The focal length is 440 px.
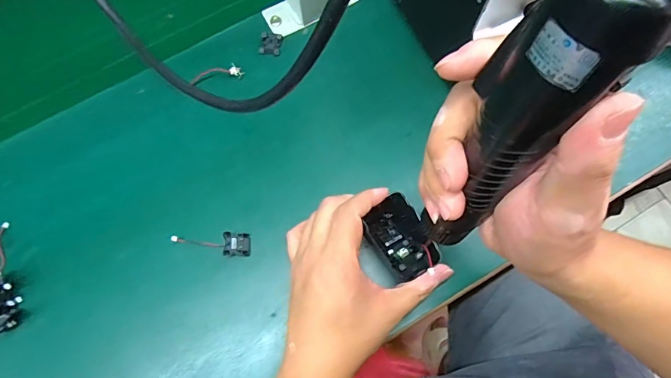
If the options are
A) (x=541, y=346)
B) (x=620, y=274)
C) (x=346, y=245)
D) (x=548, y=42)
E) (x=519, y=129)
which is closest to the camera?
(x=548, y=42)

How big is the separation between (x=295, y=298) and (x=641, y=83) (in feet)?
1.273

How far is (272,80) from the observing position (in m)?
0.435

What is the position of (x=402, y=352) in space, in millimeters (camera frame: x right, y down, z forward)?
(159, 387, 1035)

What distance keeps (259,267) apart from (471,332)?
299mm

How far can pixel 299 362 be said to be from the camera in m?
0.325

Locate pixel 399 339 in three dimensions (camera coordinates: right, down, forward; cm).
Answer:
(15.4, 35.9, 104.8)

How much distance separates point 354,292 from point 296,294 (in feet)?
0.162

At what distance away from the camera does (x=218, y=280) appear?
388 millimetres

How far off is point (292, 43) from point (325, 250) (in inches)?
9.13

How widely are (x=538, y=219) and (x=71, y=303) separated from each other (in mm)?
388

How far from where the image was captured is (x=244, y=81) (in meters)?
0.434

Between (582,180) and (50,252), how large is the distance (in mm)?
427

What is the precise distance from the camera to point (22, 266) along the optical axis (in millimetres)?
393

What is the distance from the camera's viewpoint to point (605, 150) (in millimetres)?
164

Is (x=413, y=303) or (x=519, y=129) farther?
(x=413, y=303)

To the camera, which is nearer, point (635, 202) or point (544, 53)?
point (544, 53)

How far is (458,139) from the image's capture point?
0.725ft

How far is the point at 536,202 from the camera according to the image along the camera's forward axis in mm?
201

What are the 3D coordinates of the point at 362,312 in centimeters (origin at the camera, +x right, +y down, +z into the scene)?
(2.0, 9.0, 32.1)

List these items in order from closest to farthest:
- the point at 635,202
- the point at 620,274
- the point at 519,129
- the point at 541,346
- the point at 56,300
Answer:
1. the point at 519,129
2. the point at 620,274
3. the point at 56,300
4. the point at 541,346
5. the point at 635,202

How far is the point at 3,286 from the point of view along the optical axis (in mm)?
367

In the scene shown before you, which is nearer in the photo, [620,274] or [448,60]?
[448,60]
